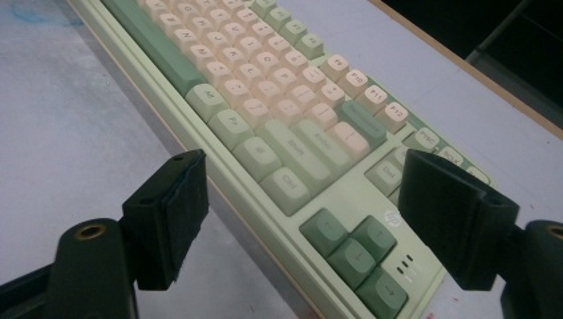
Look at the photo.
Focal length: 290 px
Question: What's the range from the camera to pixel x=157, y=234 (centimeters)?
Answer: 6.5

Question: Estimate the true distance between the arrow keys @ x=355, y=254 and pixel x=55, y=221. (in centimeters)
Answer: 13.9

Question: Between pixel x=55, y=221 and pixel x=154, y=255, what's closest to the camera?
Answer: pixel x=154, y=255

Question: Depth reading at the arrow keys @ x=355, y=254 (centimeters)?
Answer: 13.4

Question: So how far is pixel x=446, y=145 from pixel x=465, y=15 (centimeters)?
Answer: 158.0

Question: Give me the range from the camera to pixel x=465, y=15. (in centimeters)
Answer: 138.8

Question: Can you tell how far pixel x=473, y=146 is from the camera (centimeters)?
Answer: 27.7

